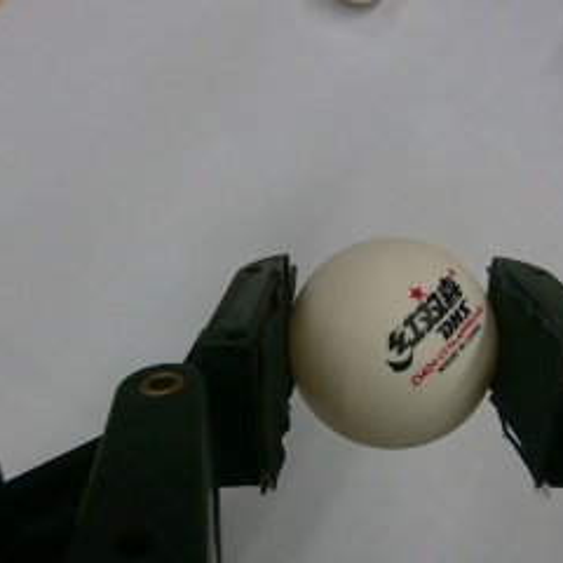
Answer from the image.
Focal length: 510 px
I'm about to grab the ping-pong ball near <392, 317>. How wide is it, in cm? Tell me briefly. The true width of the ping-pong ball near <392, 317> is 3.6 centimeters.
